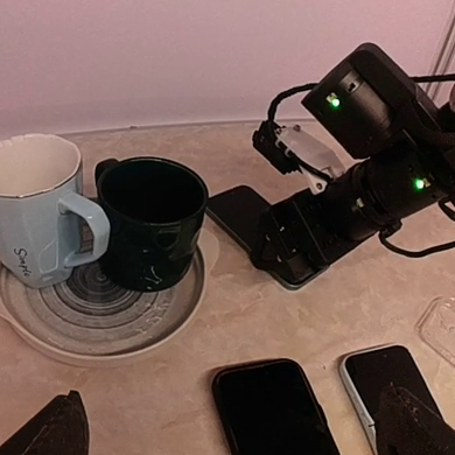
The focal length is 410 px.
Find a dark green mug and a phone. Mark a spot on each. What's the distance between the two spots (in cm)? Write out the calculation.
Dark green mug: at (152, 200), depth ≈ 37.0 cm
Phone: at (282, 445), depth ≈ 26.3 cm
Gap in the image plane ≈ 20.9 cm
Depth gap = 37.0 − 26.3 = 10.7 cm
Distance = √(gap in the image plane² + depth gap²) = √(20.9² + 10.7²) = 23.5 cm
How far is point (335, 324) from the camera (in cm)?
37.2
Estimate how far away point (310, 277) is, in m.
0.382
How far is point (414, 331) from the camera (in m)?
0.377
